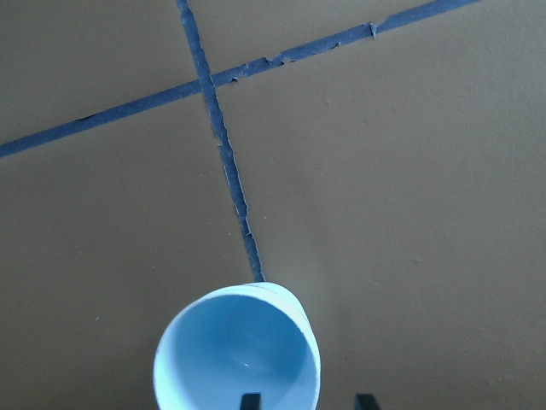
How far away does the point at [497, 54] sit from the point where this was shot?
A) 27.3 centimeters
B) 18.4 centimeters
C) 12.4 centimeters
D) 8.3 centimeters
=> A
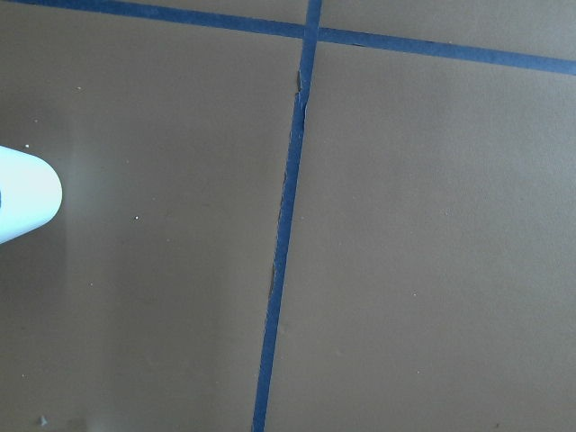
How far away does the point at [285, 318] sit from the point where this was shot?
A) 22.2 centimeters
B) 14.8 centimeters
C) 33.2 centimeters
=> C
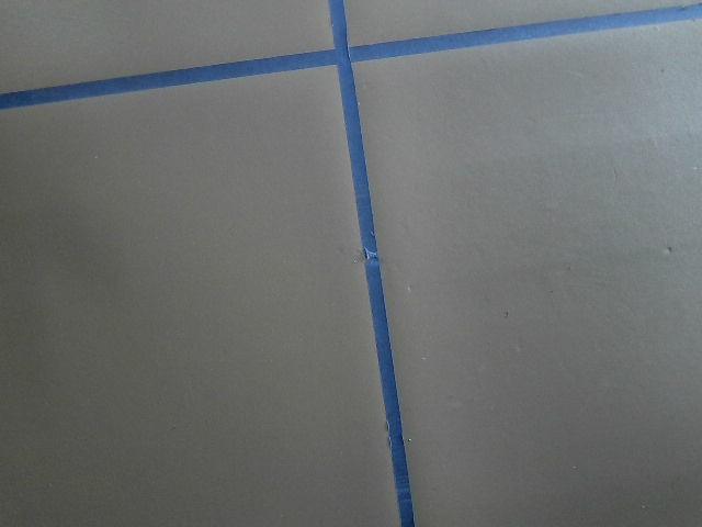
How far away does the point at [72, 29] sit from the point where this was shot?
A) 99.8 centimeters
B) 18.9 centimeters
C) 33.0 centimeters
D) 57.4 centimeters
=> C
